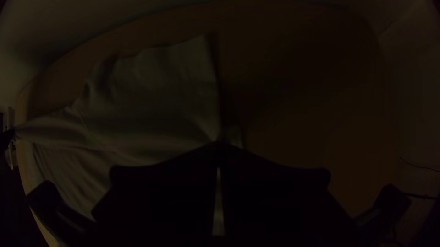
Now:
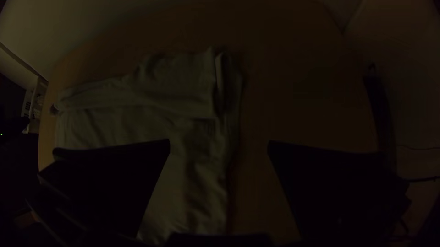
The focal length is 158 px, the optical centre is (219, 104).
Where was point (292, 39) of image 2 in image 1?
[347, 115]
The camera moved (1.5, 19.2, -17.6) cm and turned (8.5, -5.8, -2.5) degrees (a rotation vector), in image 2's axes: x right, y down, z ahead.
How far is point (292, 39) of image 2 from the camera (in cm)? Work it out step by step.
Match in image 1: (347, 115)
Lens distortion: too large to triangulate
Depth ≈ 30.8 cm
